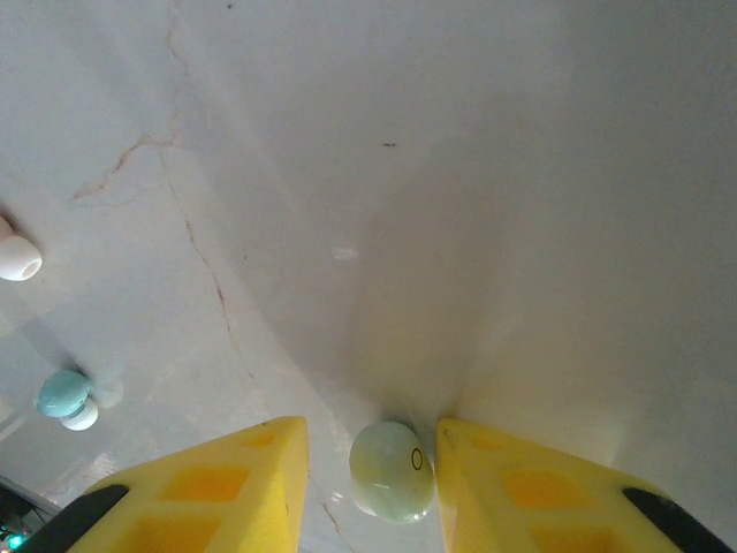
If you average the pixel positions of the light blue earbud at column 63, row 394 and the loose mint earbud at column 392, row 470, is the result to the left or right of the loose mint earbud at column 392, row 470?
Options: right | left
left
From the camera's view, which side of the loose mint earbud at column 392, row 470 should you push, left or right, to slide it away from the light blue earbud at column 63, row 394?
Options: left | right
left
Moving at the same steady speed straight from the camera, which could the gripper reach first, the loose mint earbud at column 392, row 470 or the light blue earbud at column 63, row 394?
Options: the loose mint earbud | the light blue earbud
the loose mint earbud
